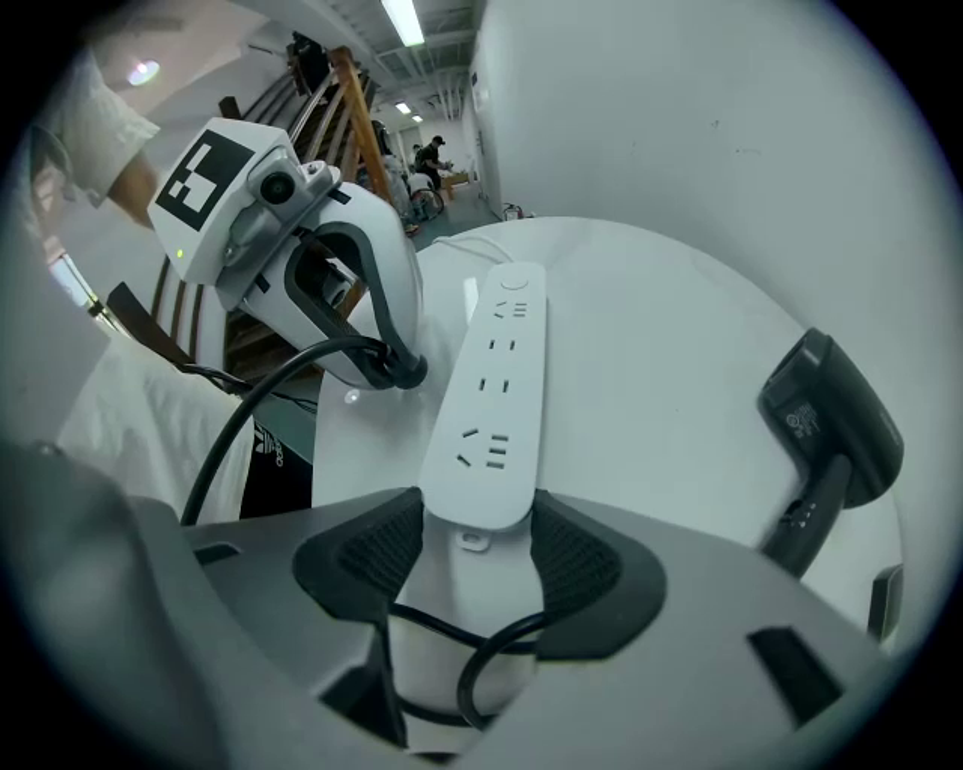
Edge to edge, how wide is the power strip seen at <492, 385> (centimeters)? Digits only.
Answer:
4.8
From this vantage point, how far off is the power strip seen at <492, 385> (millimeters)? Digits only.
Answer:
114
